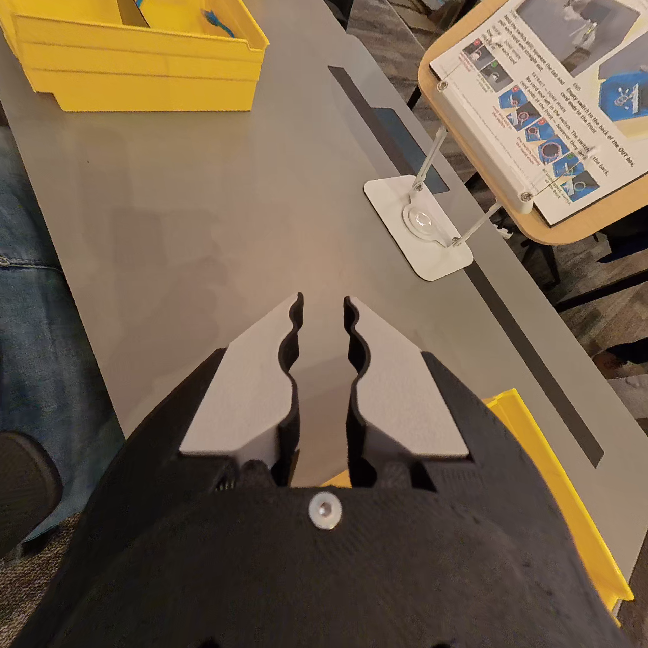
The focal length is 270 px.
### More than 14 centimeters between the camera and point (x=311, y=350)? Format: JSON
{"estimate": true}

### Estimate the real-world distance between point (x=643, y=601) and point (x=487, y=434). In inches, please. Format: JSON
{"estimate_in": 85.4}

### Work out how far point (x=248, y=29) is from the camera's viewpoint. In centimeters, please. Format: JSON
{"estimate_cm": 41.2}

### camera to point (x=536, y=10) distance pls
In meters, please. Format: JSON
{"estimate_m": 0.345}

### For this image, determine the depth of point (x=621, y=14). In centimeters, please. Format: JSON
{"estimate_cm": 31.7}

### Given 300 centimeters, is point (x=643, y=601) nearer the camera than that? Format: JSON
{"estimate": true}

